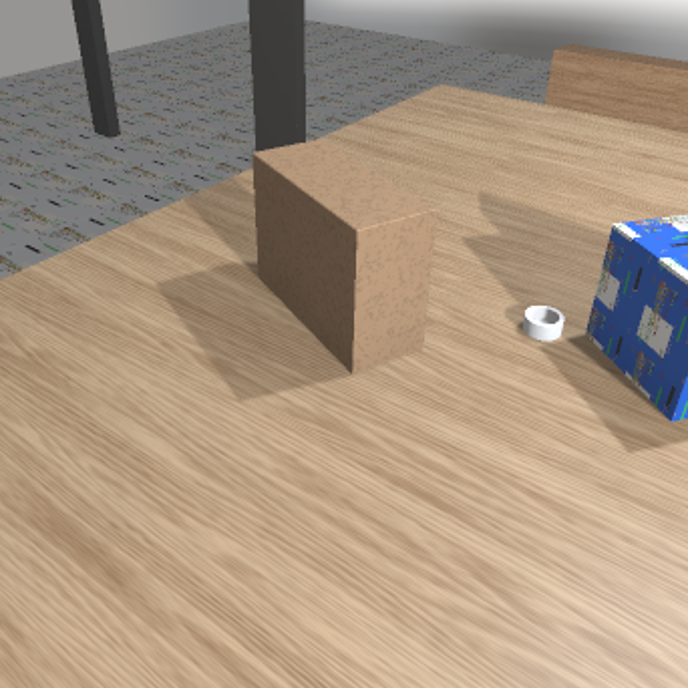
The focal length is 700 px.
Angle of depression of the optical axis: 37 deg
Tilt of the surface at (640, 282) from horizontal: 90 deg
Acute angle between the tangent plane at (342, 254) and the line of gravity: 0 deg
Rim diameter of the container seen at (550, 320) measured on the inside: 1.0 inches
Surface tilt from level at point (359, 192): 0 deg
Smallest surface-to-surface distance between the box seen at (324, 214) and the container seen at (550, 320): 3.8 inches
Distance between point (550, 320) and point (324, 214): 9.5 inches
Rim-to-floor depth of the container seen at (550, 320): 0.5 inches
